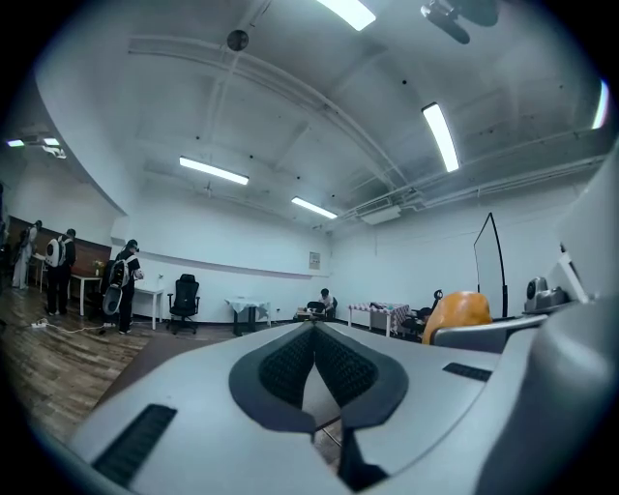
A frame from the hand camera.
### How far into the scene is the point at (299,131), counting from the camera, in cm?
217.0 cm

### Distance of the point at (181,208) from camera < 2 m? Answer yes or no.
No

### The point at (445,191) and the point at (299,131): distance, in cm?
352.3 cm

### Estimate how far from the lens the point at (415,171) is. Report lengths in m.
2.743 m

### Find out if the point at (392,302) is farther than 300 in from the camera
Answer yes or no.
No

